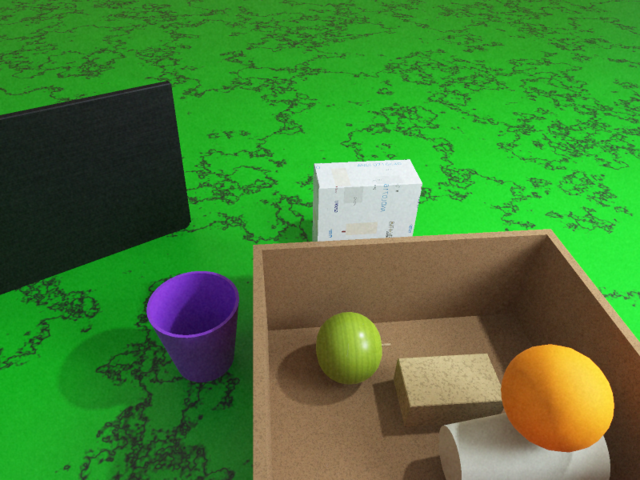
Between the cup @ x=513, y=454 and the point at x=554, y=310, the more distant from the lens is the point at x=554, y=310.
From the lens, the box @ x=446, y=389 is about 0.425 m away.
The distance between the lens and the point at x=380, y=221 is 0.449 m.
